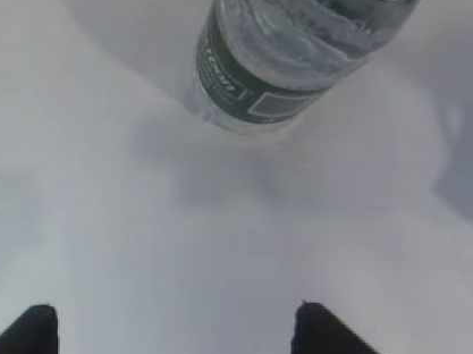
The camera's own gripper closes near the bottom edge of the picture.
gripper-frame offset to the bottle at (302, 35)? 3.7 centimetres to the right; 5.8 centimetres up; 6.7 centimetres forward.
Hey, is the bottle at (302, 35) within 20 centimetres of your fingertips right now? Yes.
